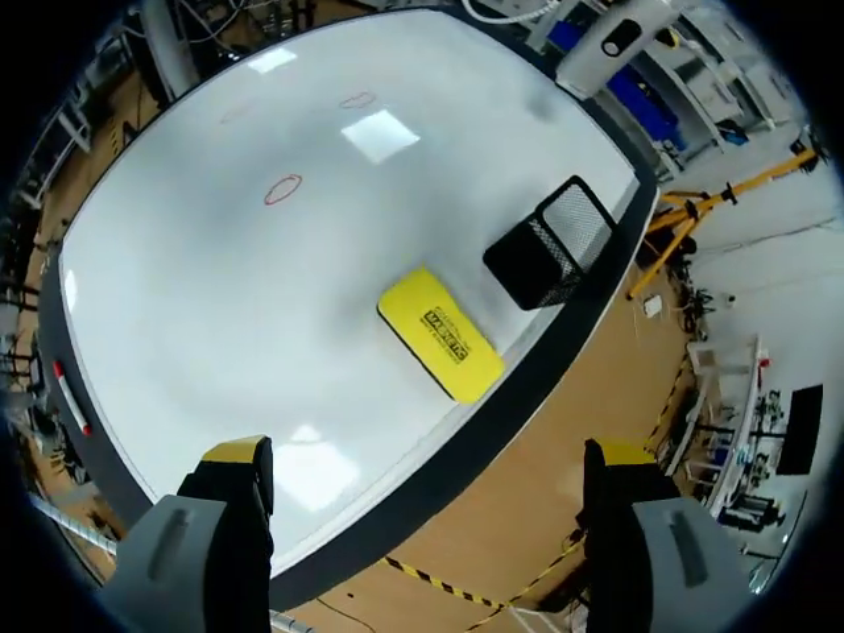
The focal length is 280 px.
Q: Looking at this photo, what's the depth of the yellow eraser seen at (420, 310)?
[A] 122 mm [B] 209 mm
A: [B]
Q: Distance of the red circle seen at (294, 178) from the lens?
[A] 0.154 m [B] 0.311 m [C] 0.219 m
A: [C]
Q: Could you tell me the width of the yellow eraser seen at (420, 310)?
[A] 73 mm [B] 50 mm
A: [B]
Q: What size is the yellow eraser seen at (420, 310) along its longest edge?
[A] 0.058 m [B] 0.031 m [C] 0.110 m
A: [C]
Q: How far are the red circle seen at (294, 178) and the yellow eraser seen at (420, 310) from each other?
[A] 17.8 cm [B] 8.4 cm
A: [A]
